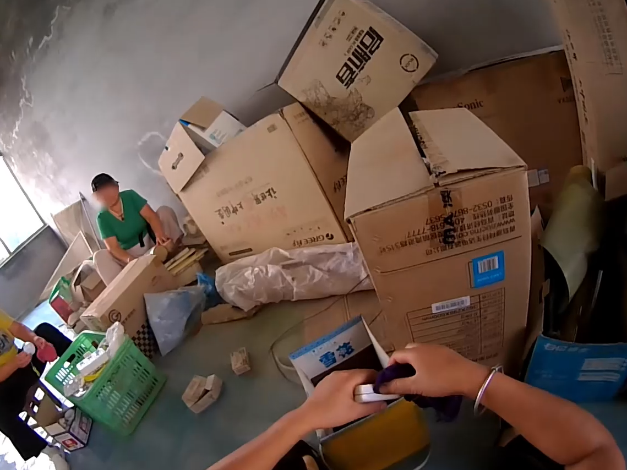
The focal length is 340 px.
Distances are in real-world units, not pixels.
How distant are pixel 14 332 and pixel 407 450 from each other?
179.1cm

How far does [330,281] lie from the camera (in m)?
1.250

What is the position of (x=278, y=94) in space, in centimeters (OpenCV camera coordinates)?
(-16.2, -73.7, 167.4)

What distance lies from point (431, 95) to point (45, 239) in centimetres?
516.4

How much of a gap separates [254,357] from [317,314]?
0.961 feet

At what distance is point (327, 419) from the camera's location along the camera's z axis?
394 millimetres

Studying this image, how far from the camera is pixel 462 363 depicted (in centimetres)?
35.2

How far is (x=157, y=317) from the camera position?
4.613 ft

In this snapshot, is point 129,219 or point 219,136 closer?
point 219,136

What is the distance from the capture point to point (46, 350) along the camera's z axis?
1122mm

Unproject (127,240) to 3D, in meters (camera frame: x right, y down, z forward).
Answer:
(-1.216, 0.029, 2.004)

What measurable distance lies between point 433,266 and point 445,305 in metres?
0.102

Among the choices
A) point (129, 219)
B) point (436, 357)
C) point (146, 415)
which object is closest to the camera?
point (436, 357)

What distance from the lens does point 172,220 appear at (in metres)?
2.234

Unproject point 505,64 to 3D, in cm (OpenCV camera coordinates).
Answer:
(73.9, -61.3, 99.3)

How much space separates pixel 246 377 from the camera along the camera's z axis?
1141mm

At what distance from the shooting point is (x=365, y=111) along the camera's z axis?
46.70 inches

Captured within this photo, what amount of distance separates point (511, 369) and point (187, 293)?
4.546 ft

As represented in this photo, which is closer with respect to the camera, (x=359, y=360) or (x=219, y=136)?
(x=359, y=360)

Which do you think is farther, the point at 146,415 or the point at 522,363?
the point at 146,415

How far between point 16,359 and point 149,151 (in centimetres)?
166.4

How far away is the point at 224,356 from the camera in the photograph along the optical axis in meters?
1.276

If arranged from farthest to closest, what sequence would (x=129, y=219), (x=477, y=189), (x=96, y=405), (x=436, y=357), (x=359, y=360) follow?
(x=129, y=219), (x=96, y=405), (x=359, y=360), (x=477, y=189), (x=436, y=357)
